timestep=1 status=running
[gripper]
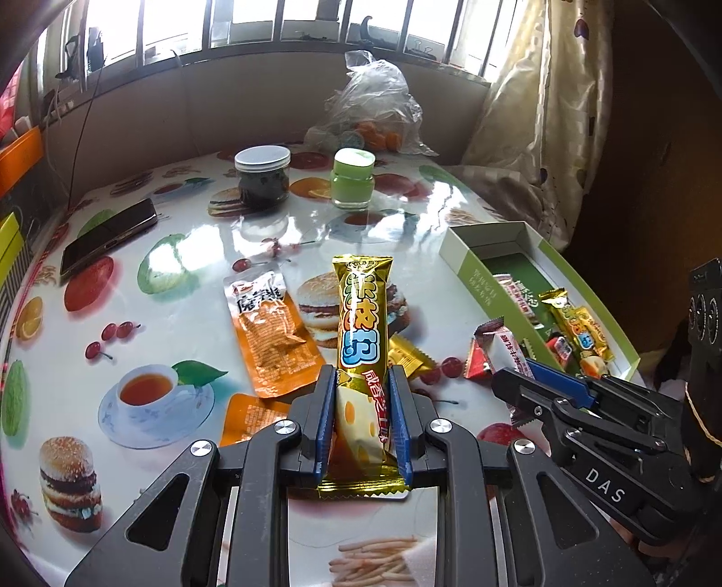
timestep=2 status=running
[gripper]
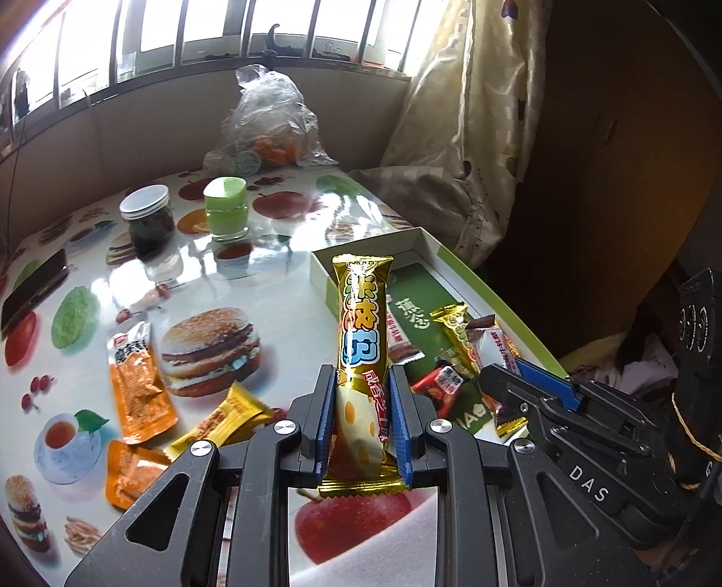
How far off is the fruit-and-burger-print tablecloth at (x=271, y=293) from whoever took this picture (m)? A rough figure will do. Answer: 0.26
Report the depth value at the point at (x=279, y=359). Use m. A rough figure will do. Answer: 0.22
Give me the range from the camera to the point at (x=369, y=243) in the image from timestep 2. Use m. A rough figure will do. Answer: 0.30
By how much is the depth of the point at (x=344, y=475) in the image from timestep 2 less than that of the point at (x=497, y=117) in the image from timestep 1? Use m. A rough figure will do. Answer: 0.47
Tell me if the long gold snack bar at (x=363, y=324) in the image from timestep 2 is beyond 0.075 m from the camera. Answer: yes
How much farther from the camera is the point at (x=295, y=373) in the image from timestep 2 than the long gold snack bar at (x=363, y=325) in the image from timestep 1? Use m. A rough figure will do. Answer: 0.09
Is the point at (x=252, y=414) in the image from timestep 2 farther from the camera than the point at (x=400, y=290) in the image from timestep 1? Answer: no
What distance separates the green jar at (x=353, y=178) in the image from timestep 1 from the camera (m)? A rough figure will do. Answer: 0.30
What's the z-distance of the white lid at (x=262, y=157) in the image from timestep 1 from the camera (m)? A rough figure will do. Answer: 0.28
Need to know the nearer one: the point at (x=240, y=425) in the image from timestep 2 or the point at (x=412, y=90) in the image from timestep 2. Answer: point at (x=240, y=425) in the image from timestep 2
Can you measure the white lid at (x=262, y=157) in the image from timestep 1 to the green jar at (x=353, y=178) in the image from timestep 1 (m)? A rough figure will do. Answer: 0.11
